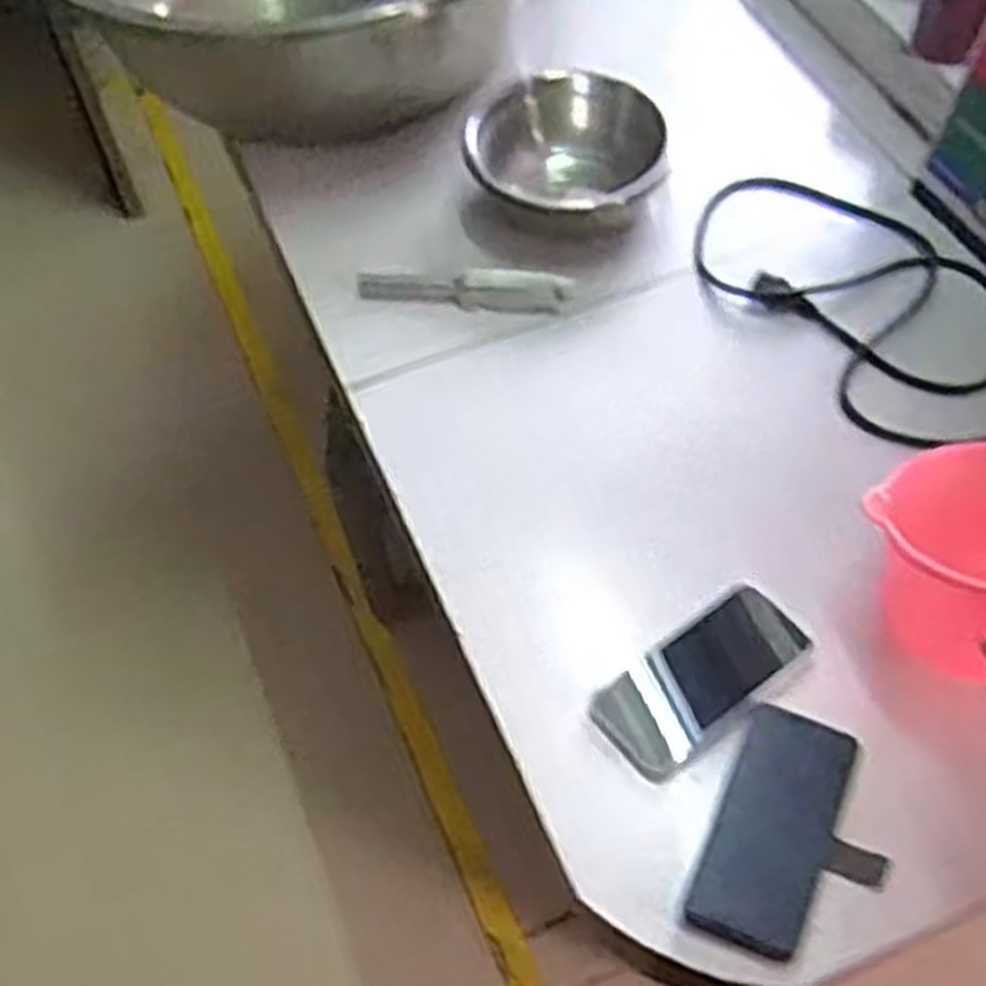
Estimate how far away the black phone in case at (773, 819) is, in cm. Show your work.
Edges: (841, 732), (759, 958)
Physical size parallel to the image plane ≈ 16.5 cm
Apparent size = √((841 − 759)² + (958 − 732)²) = 240 px
Focal length ≈ 1120 px
Depth = focal length × physical size / apparent size = 1120 × 16.5 / 240 = 77.0 cm
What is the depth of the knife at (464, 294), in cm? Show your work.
Edges: (355, 284), (574, 294)
Physical size parallel to the image plane ≈ 20.4 cm
Apparent size = √((574 − 355)² + (294 − 284)²) = 219 px
Depth = focal length × physical size / apparent size = 1120 × 20.4 / 219 = 104.3 cm
